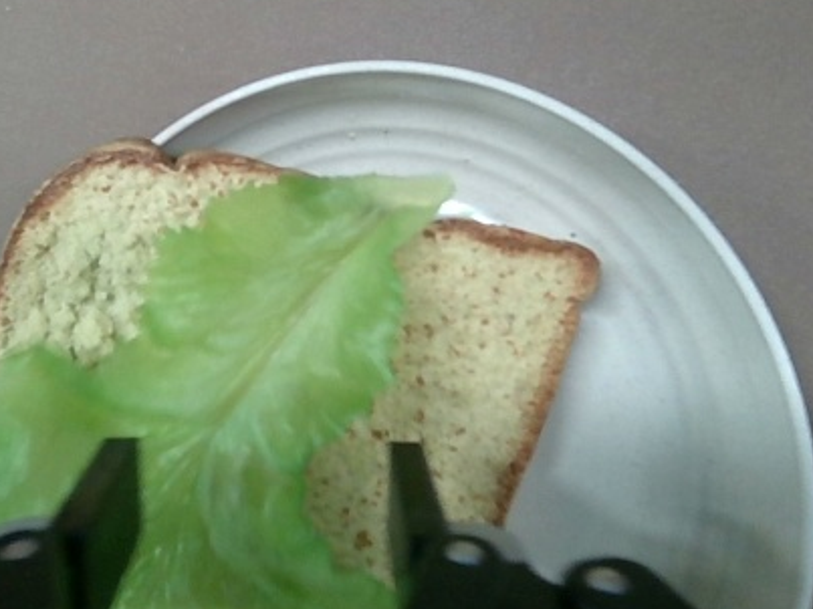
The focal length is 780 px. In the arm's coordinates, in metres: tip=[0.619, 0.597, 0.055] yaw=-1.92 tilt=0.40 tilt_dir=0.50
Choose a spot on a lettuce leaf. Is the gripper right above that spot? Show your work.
Lettuce leaf: at (261, 347)
Going straight down, the gripper lands at: (272, 478)
Offset right in the picture ≈ -0.004 m
Offset up in the picture ≈ 0.027 m
Picture right, in the arm's axes = (cos(yaw), sin(yaw)) = (cos(-1.92), sin(-1.92)) = (-0.342, -0.940)
Picture up, in the arm's axes = (-sin(yaw), cos(yaw)) = (0.940, -0.342)
Move = offset right × picture right + offset up × picture up = -0.004 × (-0.342, -0.940) + 0.027 × (0.940, -0.342) = (0.027, -0.005) m
Target = tip + move = (0.619, 0.597) + (0.027, -0.005) = (0.646, 0.592) m
Length of the move = √(0.027² + (-0.005)²) = 0.027 m
Lined up (within 0.02 m)? 0.027 ≥ 0.02, so no
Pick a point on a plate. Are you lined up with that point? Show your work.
Plate: at (672, 462)
Going straight down, the gripper lands at: (272, 478)
Offset right in the picture ≈ 0.085 m
Offset up in the picture ≈ -0.002 m
Picture right, in the arm's axes = (cos(yaw), sin(yaw)) = (cos(-1.92), sin(-1.92)) = (-0.342, -0.940)
Picture up, in the arm's axes = (-sin(yaw), cos(yaw)) = (0.940, -0.342)
Move = offset right × picture right + offset up × picture up = 0.085 × (-0.342, -0.940) + (-0.002) × (0.940, -0.342) = (-0.031, -0.079) m
Target = tip + move = (0.619, 0.597) + (-0.031, -0.079) = (0.588, 0.518) m
Length of the move = √((-0.031)² + (-0.079)²) = 0.085 m
Lined up (within 0.02 m)? 0.085 ≥ 0.02, so no
